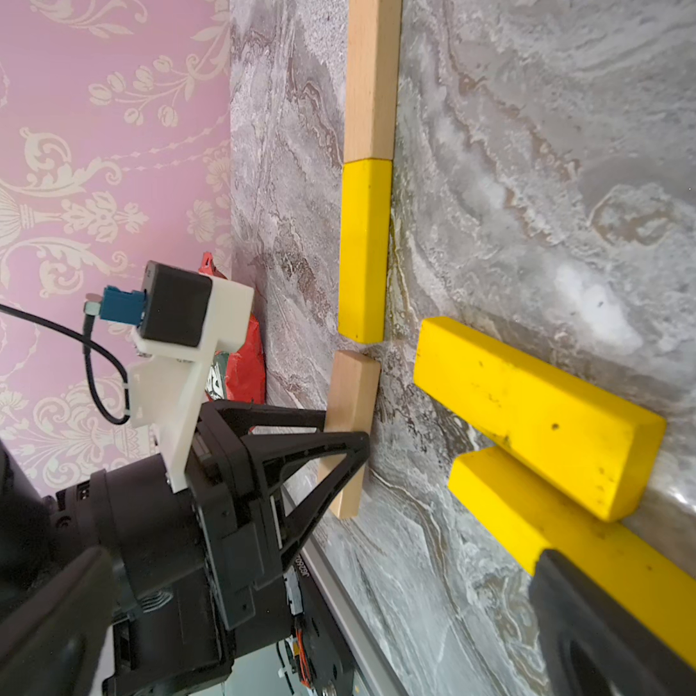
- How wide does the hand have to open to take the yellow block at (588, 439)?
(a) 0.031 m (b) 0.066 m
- (a)
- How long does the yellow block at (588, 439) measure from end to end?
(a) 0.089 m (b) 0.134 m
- (a)
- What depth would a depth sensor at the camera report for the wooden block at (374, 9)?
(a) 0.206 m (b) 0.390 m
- (a)
